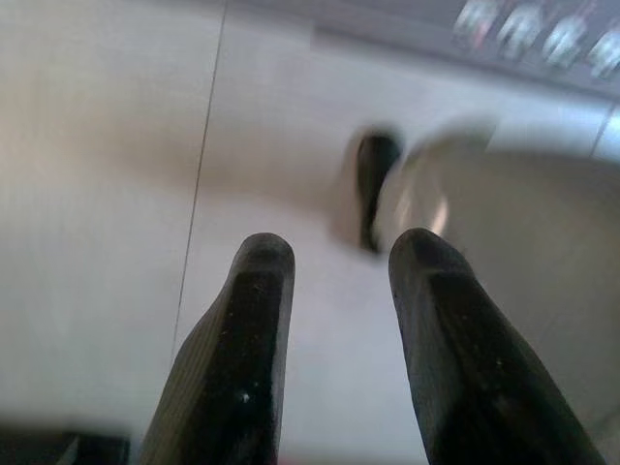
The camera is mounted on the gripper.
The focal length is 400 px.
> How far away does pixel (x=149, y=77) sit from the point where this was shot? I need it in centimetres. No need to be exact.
55cm
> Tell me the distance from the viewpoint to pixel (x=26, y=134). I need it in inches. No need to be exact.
22in
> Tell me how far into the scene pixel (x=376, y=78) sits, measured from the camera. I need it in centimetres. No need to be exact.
55cm
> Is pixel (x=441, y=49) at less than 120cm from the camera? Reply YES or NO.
YES
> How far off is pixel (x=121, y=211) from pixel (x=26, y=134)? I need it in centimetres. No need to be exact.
17cm
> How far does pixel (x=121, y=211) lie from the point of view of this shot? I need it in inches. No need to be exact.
24in
